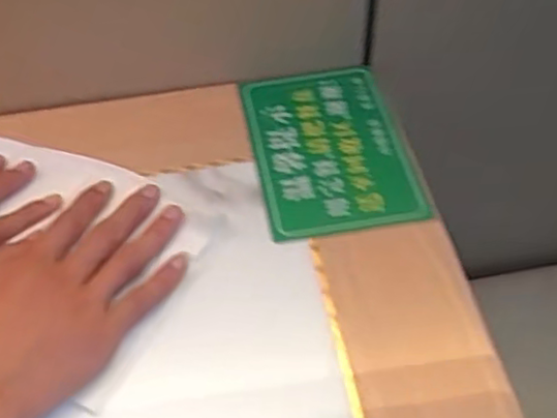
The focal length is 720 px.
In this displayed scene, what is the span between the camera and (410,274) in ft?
1.319

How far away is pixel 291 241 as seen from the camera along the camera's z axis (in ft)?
1.368

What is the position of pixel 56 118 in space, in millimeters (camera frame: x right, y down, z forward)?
(-149, -61, 478)

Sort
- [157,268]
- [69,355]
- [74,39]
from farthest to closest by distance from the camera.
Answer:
[74,39] > [157,268] > [69,355]

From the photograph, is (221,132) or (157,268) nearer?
(157,268)

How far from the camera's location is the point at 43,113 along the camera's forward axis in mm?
481

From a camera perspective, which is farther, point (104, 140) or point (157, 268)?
point (104, 140)

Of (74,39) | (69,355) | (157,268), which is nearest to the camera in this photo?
(69,355)

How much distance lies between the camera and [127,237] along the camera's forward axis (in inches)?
15.76

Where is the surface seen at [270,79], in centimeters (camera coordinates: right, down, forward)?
(-0.6, -8.9, 49.7)

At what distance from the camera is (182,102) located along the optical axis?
0.486 meters

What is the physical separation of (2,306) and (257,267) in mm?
136

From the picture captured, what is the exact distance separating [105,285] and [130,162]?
101 mm

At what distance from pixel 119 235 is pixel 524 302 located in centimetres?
43.0

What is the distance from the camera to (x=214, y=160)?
17.89 inches

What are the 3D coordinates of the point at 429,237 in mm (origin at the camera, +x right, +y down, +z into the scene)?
(85, 16, 411)

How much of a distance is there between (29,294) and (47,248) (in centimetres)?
3.7

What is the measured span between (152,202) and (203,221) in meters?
0.033

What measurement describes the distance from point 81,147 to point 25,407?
7.14 inches

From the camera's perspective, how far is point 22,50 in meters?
0.449

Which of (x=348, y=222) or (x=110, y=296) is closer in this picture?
(x=110, y=296)

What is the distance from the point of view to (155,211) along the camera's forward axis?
0.420m

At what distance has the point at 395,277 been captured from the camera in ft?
1.321
